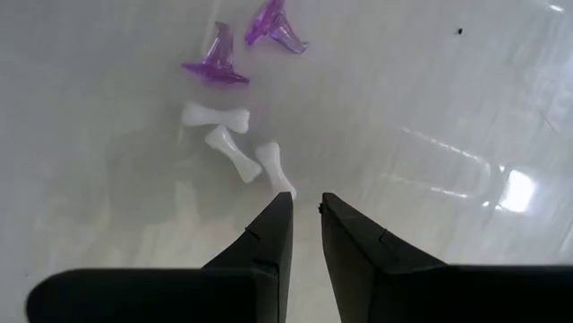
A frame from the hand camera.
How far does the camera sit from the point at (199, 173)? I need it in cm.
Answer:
11.5 centimeters
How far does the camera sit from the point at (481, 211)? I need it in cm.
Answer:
14.3 centimeters
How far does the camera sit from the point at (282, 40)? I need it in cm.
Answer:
11.0 centimeters
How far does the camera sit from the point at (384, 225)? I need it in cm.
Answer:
13.5 centimeters
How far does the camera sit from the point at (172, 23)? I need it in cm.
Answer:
10.3 centimeters
